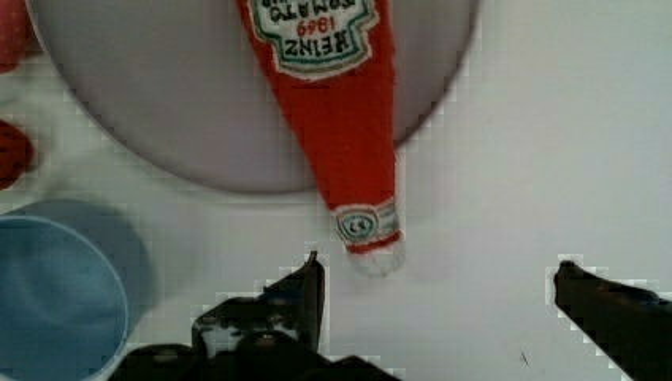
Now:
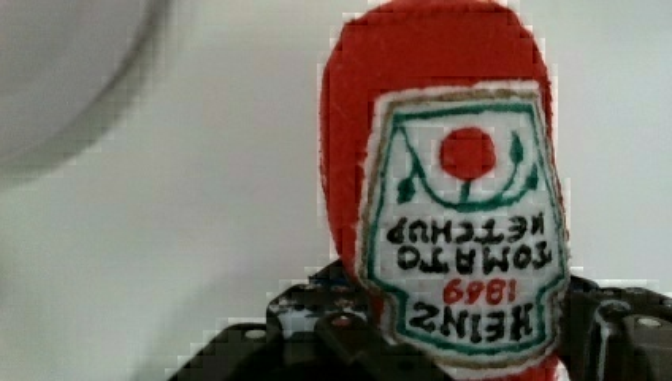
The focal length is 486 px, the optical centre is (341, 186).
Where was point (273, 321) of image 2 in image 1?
on the gripper
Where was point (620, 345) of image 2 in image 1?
on the gripper
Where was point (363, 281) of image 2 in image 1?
on the gripper
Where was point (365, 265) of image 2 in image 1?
moved
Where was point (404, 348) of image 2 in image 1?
on the gripper
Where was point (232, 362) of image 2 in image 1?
on the gripper
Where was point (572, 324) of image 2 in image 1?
on the gripper
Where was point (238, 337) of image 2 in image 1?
on the gripper
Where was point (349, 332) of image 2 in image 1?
on the gripper
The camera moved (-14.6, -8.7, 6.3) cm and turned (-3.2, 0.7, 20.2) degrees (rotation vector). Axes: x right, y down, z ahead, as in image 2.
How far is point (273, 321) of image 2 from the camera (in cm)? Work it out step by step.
In image 1: it moves with the camera, so can't triangulate
Estimated depth ≈ 11.1 cm
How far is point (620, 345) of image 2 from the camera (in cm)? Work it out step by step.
In image 1: it moves with the camera, so can't triangulate
Estimated depth ≈ 10.8 cm
